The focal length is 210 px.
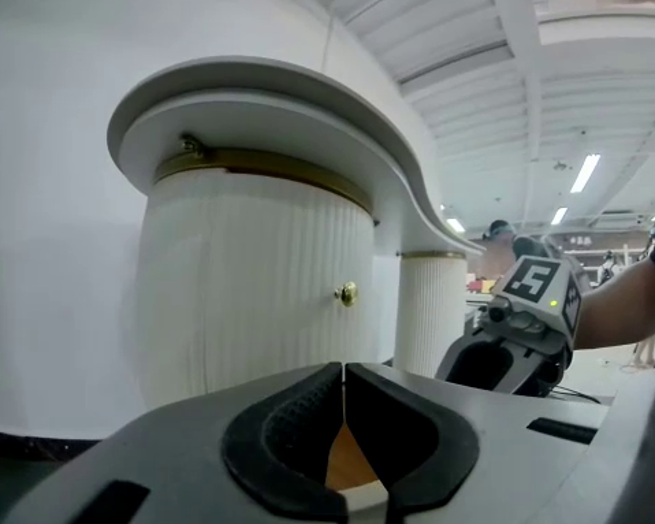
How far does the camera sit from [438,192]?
85.23 inches

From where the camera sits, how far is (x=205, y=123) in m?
0.156

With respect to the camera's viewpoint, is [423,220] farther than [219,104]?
Yes

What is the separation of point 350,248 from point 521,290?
0.202m

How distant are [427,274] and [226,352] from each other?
29.21 inches

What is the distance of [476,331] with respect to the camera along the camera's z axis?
206 millimetres

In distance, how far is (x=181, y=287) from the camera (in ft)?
0.605

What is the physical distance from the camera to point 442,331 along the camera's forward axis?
712 mm

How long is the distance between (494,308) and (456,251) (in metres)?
0.601

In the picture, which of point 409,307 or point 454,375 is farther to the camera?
point 409,307

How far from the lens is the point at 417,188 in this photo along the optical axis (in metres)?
0.287

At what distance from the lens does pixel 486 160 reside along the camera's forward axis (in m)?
2.435

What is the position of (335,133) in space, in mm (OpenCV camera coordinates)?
(7, -118, 171)

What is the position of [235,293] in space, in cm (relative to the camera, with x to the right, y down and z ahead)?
(-8.6, 2.9, 18.4)

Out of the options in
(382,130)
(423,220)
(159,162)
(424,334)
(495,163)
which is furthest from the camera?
(495,163)

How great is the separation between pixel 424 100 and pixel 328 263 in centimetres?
256.3

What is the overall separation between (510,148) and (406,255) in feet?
9.600

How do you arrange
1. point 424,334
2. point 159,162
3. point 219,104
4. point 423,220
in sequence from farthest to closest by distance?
point 424,334 → point 423,220 → point 159,162 → point 219,104

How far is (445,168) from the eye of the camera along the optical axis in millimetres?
2885

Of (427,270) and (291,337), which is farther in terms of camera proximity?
(427,270)

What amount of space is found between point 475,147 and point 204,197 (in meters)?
3.346

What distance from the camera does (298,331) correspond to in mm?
199

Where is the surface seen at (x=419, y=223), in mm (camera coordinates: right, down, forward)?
(197, -83, 417)
